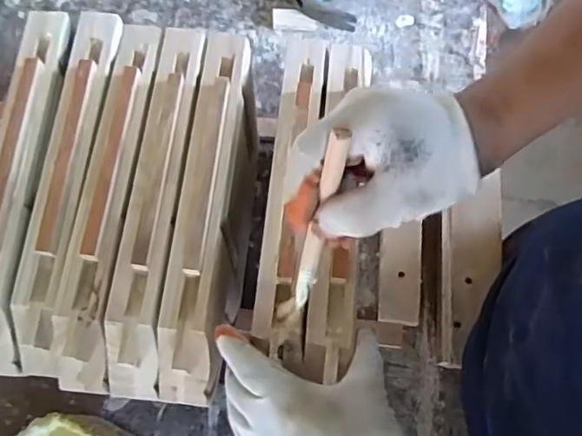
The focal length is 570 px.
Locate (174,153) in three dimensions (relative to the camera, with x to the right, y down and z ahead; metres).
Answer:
(-0.097, -0.054, 0.468)

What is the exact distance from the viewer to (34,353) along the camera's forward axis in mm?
450

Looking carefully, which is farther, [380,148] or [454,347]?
[454,347]

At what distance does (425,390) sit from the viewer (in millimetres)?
596

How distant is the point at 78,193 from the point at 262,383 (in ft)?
0.740

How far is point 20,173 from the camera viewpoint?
0.459 metres

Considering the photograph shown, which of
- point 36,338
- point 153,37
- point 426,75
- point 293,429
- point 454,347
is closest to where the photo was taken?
point 293,429

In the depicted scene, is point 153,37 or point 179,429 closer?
point 153,37

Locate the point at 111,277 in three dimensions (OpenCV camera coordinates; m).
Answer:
(-0.136, 0.045, 0.429)

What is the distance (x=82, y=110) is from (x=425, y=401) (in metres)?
0.441

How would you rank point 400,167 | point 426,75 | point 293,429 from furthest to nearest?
point 426,75 > point 293,429 > point 400,167

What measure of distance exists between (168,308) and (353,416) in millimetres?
156

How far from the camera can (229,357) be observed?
1.269 ft

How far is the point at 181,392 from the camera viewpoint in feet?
1.436

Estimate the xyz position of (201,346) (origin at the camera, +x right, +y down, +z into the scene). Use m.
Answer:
(-0.066, 0.096, 0.421)

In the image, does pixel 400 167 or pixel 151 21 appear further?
pixel 151 21

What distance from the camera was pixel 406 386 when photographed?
0.597 meters

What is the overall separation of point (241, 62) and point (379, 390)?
0.983 feet

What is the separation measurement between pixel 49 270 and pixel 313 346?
0.218m

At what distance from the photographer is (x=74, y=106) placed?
1.598ft

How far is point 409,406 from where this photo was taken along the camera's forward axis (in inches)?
23.23

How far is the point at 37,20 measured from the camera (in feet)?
1.694

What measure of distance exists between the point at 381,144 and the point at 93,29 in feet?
1.095
